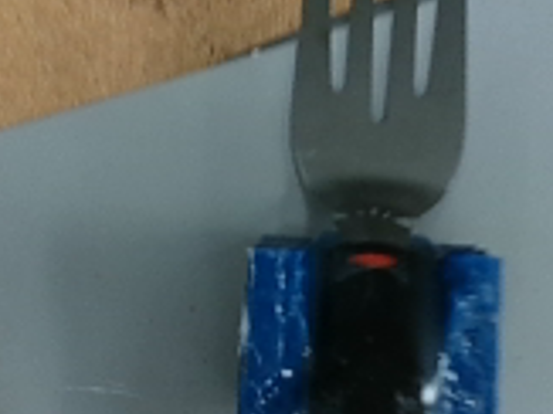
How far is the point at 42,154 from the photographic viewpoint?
0.255 metres

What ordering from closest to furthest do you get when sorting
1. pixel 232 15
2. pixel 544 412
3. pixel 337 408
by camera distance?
1. pixel 337 408
2. pixel 544 412
3. pixel 232 15

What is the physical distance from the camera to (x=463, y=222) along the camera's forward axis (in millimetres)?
245

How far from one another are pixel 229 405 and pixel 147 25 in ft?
1.117

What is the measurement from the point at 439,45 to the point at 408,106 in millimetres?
19

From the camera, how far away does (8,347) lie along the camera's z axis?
9.57 inches

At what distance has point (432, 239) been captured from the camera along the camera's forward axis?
9.63 inches

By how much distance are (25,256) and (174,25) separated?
311 millimetres

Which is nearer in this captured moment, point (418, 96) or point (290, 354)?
point (290, 354)

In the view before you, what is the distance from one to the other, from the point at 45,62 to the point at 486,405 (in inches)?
15.55

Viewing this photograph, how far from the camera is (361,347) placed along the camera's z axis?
0.630 feet

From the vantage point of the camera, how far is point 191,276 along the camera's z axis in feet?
0.804

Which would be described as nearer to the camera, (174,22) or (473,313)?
(473,313)

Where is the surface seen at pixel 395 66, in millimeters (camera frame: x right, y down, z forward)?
(30, -35, 257)

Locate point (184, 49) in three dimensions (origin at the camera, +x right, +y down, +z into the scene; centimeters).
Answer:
(-4.7, -8.1, 53.7)

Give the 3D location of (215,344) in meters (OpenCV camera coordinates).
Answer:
(-0.014, 0.032, 0.240)

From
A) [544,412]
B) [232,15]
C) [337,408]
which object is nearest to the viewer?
[337,408]

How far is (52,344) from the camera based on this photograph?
0.243 m

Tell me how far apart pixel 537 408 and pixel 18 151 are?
0.450 ft

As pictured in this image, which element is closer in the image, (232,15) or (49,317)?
(49,317)

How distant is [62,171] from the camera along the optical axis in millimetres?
254

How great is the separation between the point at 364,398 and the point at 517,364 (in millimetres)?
64

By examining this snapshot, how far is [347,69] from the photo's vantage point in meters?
0.258
